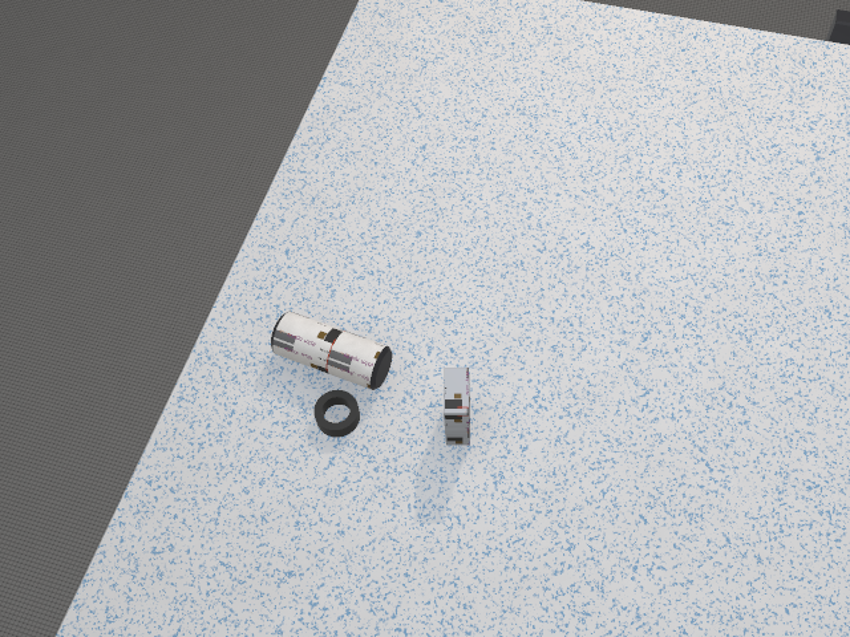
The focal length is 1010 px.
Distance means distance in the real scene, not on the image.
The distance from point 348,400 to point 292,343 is 9.1 centimeters.
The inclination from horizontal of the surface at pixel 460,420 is 89 deg.
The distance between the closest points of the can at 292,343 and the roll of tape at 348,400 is 1.3 centimeters.
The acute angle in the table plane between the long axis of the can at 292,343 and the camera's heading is 62 deg.
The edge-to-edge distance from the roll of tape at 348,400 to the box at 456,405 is 9.8 centimeters.
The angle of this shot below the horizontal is 59 deg.
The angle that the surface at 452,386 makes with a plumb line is 89 deg.
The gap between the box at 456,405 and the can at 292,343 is 7.6 centimeters.
